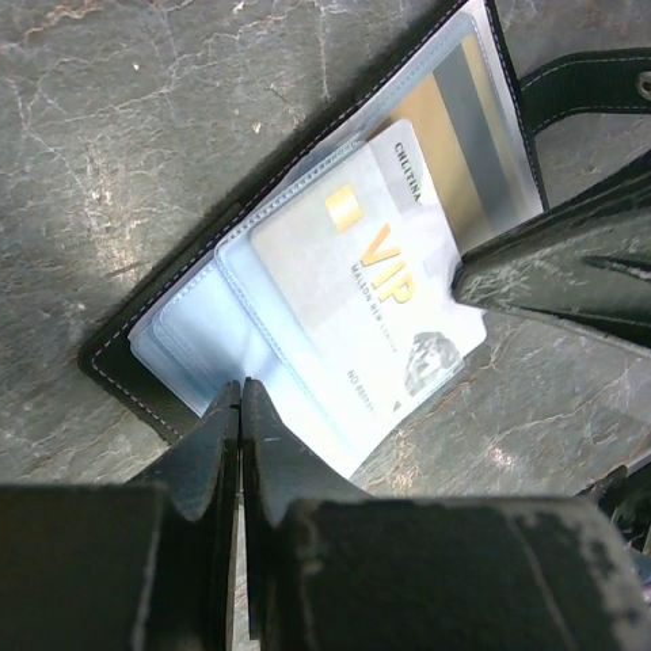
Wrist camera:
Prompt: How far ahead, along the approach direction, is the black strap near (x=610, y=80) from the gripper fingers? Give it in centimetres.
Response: 7

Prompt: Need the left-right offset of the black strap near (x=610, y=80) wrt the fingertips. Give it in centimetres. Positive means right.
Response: +11

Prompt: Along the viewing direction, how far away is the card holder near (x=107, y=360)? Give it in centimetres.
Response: 13

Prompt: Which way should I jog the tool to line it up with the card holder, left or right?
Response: left

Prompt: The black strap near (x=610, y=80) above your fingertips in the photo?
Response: yes

